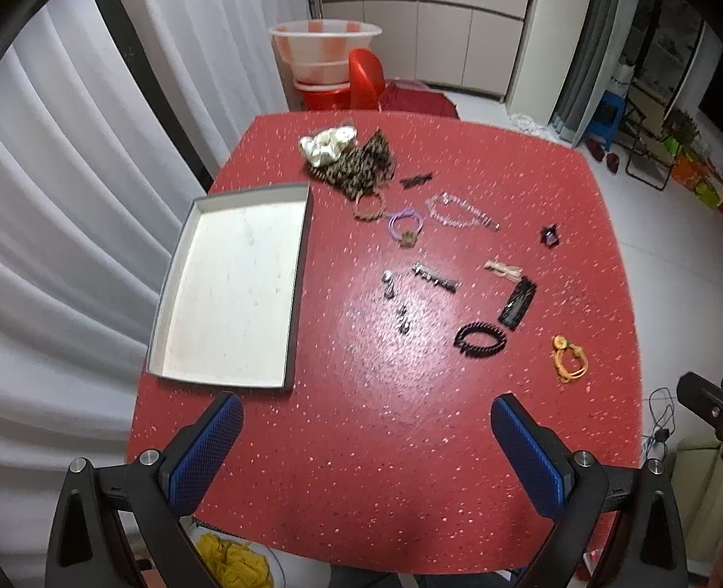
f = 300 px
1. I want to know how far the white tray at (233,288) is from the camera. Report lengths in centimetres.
38.0 centimetres
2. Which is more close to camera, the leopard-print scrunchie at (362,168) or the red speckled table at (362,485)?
The red speckled table
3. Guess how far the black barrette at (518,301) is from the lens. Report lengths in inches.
13.6 inches
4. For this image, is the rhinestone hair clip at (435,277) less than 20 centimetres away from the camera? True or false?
False
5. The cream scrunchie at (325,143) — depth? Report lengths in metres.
0.438 metres
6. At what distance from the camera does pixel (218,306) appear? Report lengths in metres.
0.371 metres
